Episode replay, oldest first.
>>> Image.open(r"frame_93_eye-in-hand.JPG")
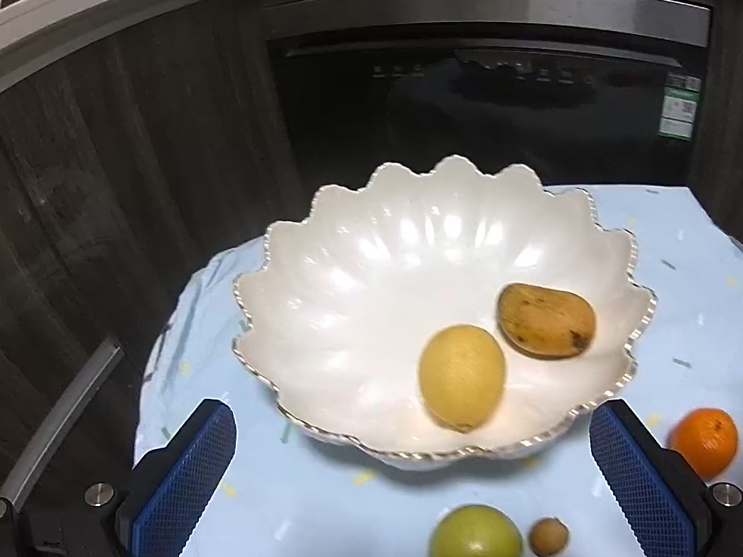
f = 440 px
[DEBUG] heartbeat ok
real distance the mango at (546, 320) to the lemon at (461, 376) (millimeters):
77
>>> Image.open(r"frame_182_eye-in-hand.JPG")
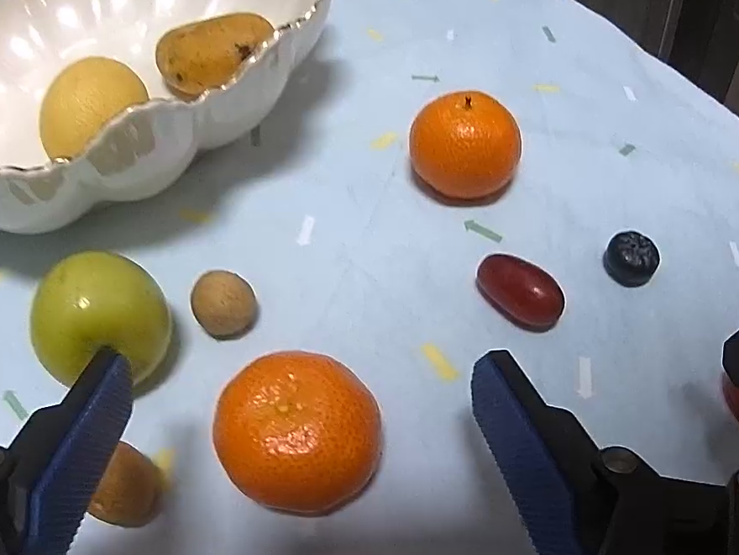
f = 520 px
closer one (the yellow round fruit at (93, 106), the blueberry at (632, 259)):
blueberry
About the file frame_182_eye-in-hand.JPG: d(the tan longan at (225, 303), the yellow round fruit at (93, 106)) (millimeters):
105
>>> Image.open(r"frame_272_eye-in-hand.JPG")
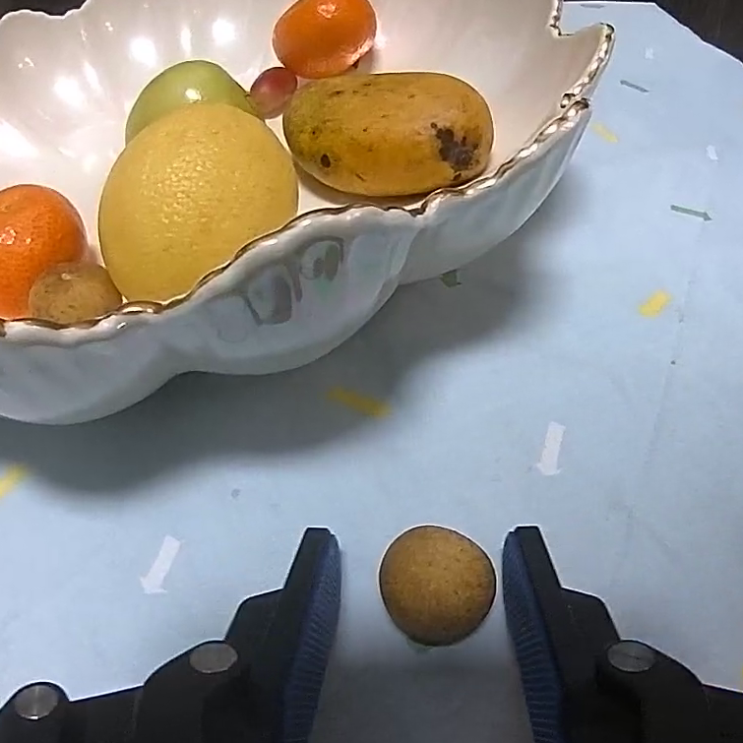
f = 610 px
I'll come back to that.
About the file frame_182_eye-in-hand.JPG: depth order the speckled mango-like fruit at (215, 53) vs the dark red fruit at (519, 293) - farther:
speckled mango-like fruit
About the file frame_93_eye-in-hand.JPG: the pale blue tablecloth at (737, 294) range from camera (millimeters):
309
